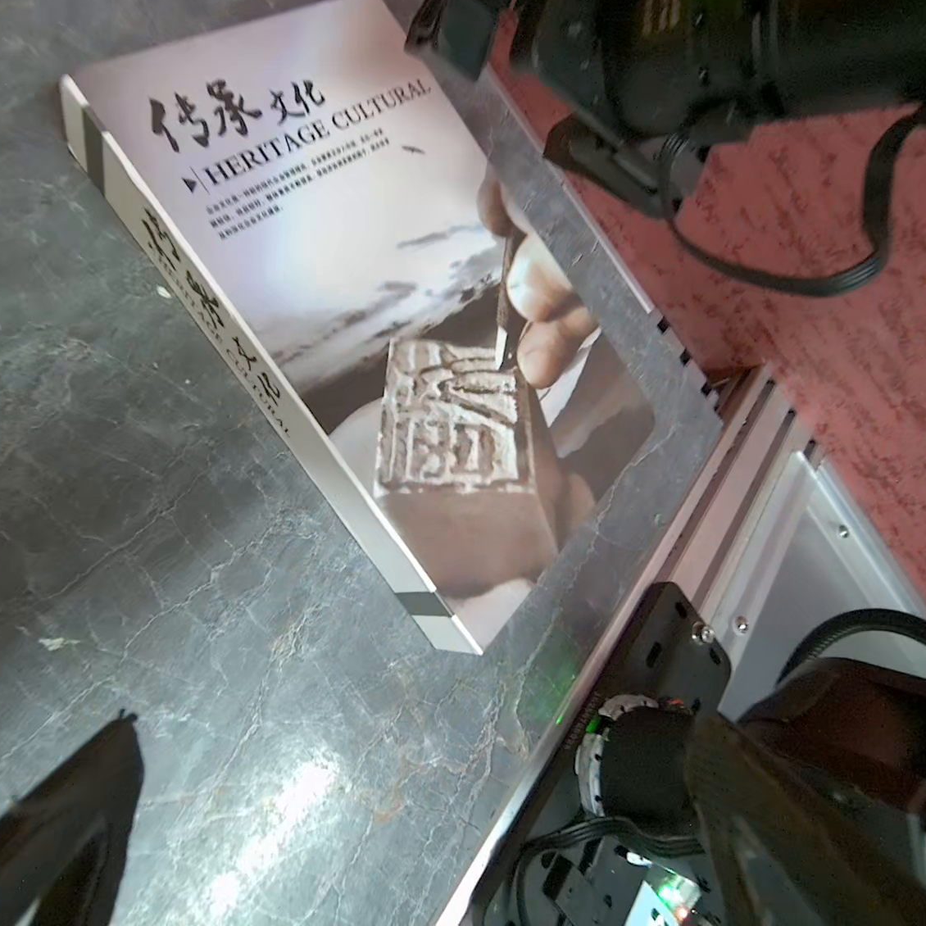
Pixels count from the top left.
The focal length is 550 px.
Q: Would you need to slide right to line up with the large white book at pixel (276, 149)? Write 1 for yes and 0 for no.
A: 0
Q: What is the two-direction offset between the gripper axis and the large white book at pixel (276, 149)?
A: 2.3 inches to the left / 3.2 inches up
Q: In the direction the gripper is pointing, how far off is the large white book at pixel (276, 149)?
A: 8.4 inches
